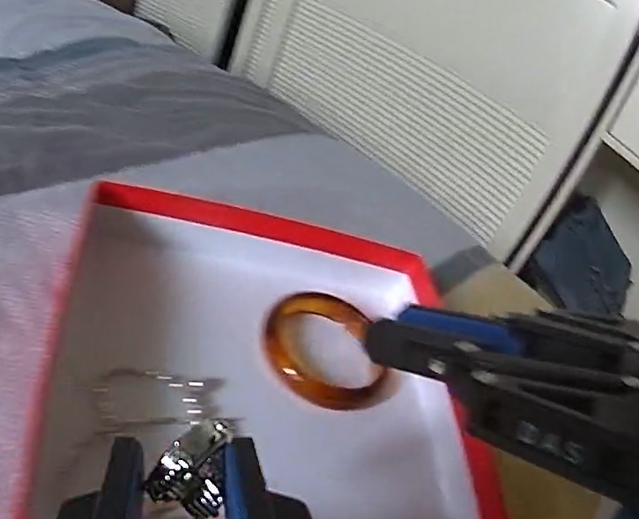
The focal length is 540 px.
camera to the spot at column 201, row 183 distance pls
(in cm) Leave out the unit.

37.6

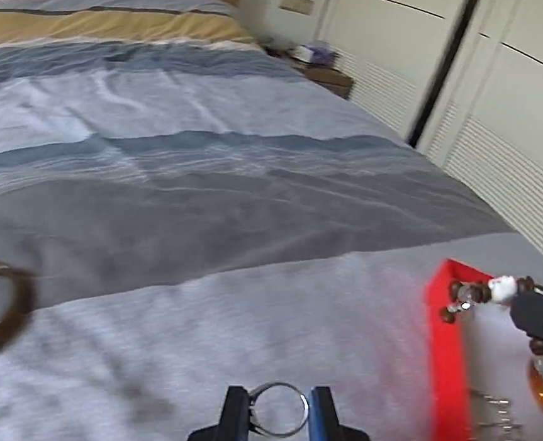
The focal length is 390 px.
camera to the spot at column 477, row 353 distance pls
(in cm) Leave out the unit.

26.1

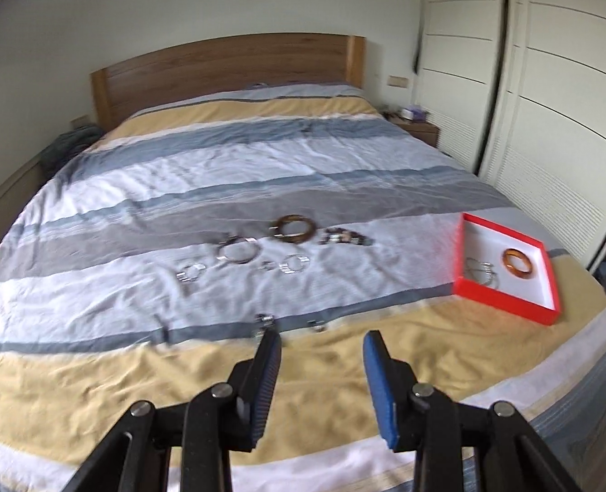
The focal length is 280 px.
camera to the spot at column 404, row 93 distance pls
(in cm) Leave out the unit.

185.6

